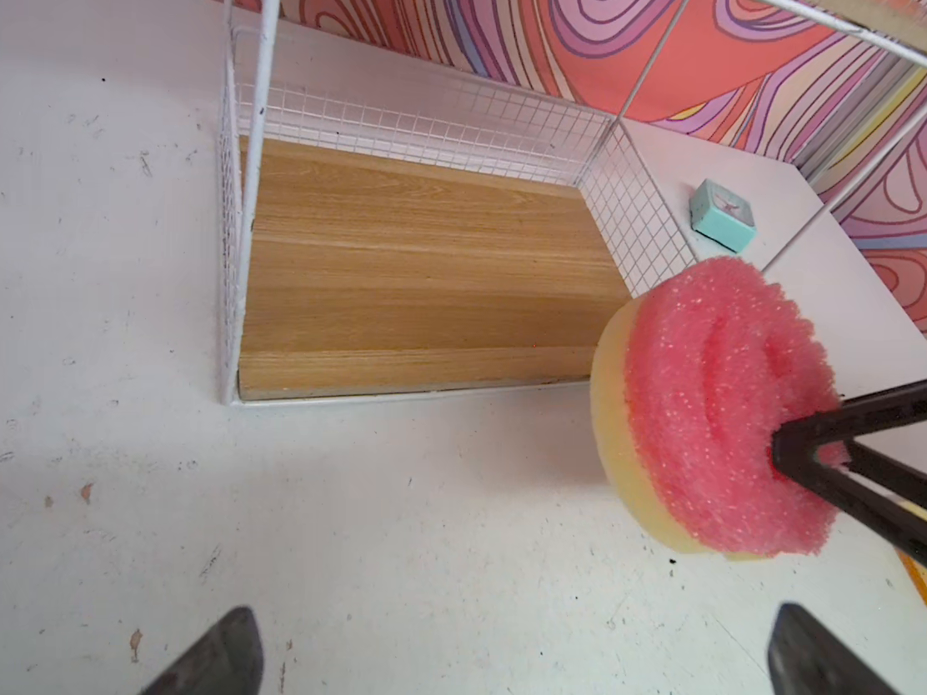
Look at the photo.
Q1. Would the test x < width / 2 evaluate to true for the pink sponge?
A1. no

Q2. Where should a robot be, right or left of the pink sponge, to push it away from the side edge of the picture it's nearest?
A2. right

